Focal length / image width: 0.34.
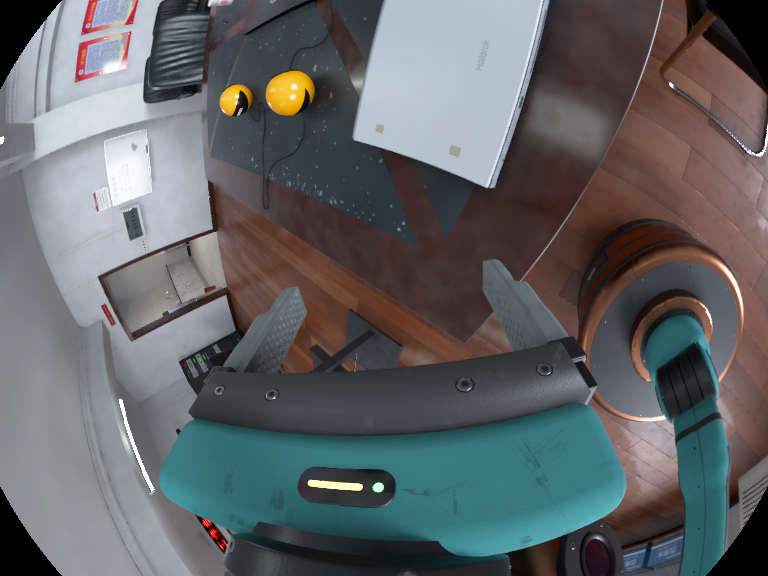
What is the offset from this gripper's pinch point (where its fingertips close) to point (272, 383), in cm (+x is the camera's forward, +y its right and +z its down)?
(-8.6, -3.5, 2.7)

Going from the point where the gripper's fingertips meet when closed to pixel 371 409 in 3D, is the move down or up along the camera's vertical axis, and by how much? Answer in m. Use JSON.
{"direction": "down", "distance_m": 0.028}

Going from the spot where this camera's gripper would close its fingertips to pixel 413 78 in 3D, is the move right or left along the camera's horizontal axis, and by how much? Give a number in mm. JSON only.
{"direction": "right", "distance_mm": 35}

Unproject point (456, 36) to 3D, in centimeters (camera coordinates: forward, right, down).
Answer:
(19.8, 8.6, -30.0)

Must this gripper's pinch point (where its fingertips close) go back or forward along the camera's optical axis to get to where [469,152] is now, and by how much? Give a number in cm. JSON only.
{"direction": "forward", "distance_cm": 11.2}

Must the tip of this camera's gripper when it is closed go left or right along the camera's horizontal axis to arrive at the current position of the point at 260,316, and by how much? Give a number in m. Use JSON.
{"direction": "left", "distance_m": 0.069}

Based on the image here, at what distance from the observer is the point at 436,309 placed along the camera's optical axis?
43.5 centimetres

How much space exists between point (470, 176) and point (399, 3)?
285 millimetres

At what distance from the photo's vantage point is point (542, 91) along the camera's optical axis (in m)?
0.202

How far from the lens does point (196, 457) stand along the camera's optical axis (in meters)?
0.043

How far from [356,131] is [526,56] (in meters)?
0.264

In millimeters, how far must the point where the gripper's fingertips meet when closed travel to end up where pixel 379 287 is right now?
351

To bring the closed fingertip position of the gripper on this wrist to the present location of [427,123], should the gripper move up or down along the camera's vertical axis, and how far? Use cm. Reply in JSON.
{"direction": "up", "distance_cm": 20.6}

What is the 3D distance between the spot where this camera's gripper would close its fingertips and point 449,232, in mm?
244

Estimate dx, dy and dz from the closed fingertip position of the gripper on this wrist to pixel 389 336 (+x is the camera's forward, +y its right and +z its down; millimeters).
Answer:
(1602, 34, 331)

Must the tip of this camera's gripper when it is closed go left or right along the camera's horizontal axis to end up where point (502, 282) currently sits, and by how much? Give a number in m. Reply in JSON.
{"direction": "right", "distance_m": 0.054}

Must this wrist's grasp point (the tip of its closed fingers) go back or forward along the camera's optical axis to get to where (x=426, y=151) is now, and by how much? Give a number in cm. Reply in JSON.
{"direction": "forward", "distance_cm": 14.5}

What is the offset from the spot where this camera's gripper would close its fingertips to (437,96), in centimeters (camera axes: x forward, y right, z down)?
(10.1, 6.2, -23.4)

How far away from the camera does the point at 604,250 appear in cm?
62.9
